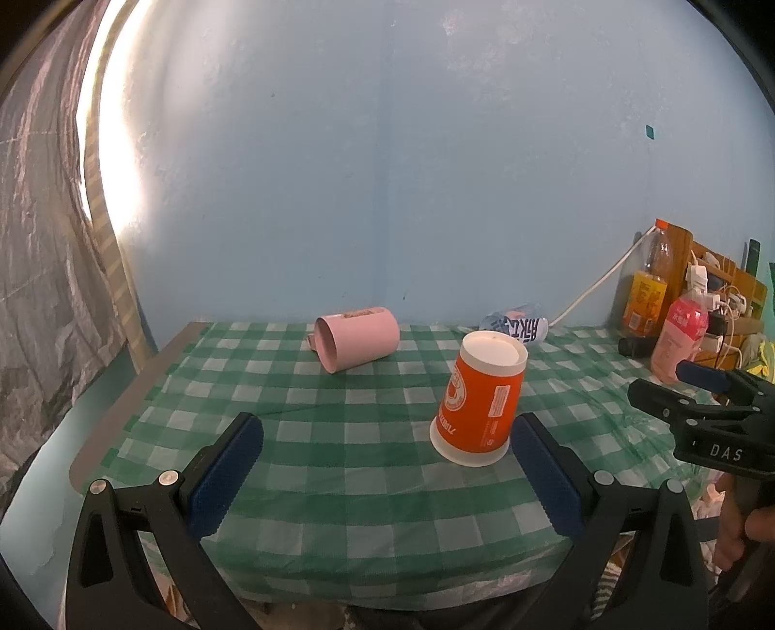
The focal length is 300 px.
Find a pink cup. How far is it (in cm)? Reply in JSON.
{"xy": [355, 336], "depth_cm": 36.1}
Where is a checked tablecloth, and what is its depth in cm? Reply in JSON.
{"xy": [340, 436], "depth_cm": 28.6}
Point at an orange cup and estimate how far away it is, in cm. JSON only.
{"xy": [480, 398], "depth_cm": 23.4}
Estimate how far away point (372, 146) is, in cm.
38.8
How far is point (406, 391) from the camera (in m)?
0.36
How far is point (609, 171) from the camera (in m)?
0.40
